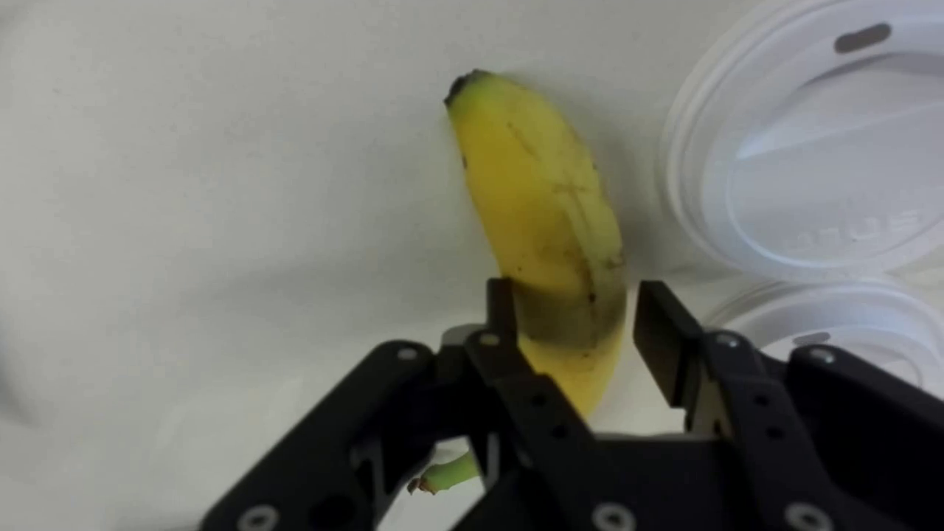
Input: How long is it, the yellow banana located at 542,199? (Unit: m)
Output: approximately 0.106 m
